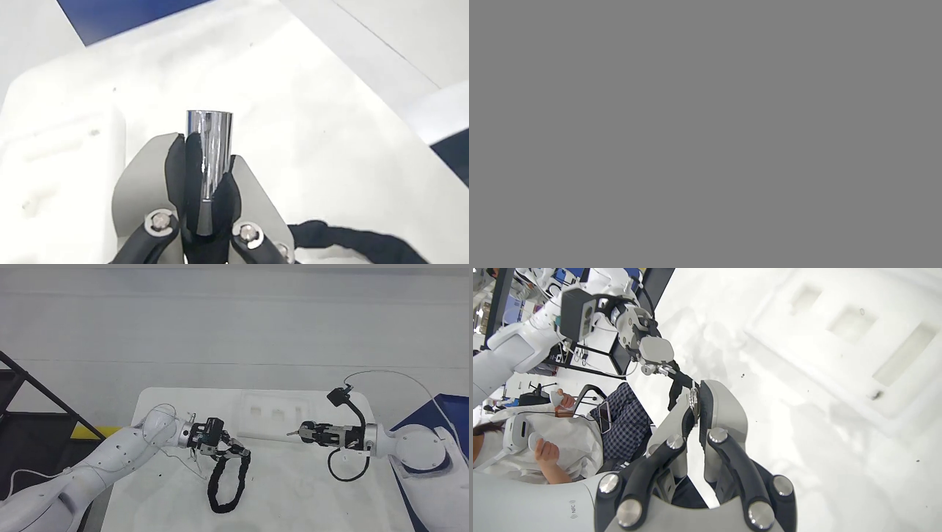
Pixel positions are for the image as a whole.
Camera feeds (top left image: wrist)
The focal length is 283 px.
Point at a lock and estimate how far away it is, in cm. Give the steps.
Location: (209, 128)
Edge pixels: (209, 110), (209, 234)
Size in the image = 234 - 110 = 124 px
True size ~ 5.2 cm
Distance from the camera = focal length * true size / size in the image = 283 * 5.2 / 124 = 11.9 cm
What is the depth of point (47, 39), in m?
2.07
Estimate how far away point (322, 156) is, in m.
0.33
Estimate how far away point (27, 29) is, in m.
2.26
